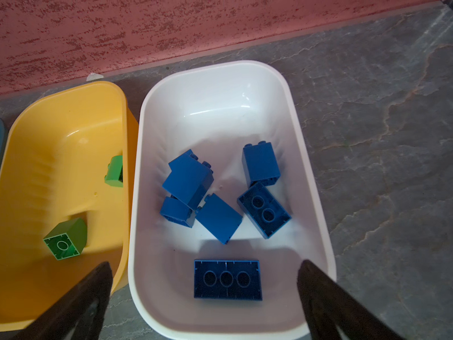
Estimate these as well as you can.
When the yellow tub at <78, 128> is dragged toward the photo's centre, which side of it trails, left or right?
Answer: left
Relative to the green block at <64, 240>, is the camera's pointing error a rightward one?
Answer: yes
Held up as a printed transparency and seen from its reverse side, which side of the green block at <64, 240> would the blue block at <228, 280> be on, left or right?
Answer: left
